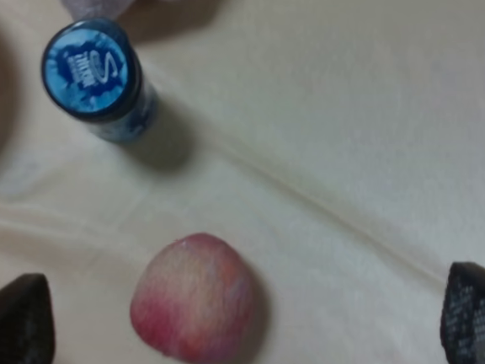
Input: How far sideways must you move the gripper to be aligned with the bottle at pixel column 93, row 73? Roughly is fine. Tell me briefly.
Output: 7 centimetres to the left, more or less.
Input: How far is the fingertip position from the peach at pixel column 194, row 298? Roughly is fine. Tell me briefly.
Output: It measures 15 centimetres.
Input: Tell me the along-axis distance from the gripper's tips to the bottle at pixel column 93, row 73. Roughly is fine. Tell me briefly.
Output: 15 centimetres from the fingertips.
